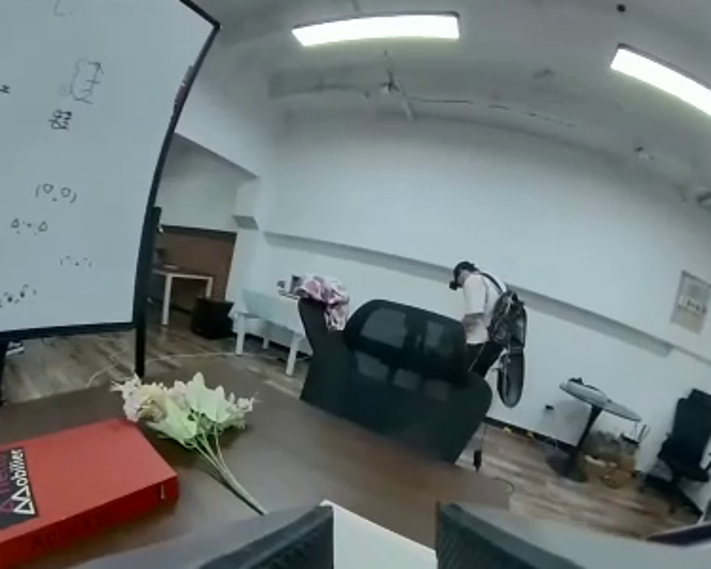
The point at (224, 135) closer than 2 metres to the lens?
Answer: Nope
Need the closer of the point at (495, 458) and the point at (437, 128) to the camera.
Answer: The point at (495, 458) is closer to the camera.
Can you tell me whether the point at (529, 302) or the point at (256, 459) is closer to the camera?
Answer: It looks like the point at (256, 459) is nearer.
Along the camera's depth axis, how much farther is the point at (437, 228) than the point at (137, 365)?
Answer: 2.19 metres behind.
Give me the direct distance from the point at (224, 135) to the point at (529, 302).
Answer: I'd say 3.66 metres.
